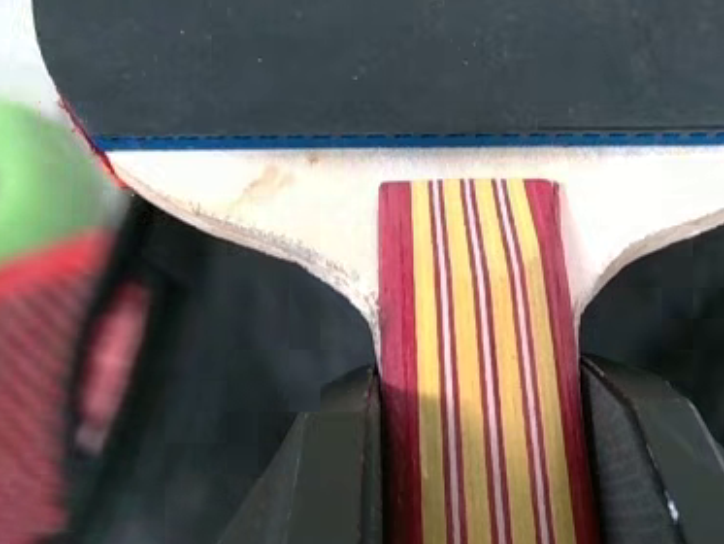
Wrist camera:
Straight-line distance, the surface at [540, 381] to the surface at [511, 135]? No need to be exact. About 4 centimeters.
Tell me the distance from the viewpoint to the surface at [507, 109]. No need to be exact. About 11 centimeters.
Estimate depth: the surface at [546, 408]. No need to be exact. About 8 centimeters.
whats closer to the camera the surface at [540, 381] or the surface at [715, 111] The surface at [540, 381].
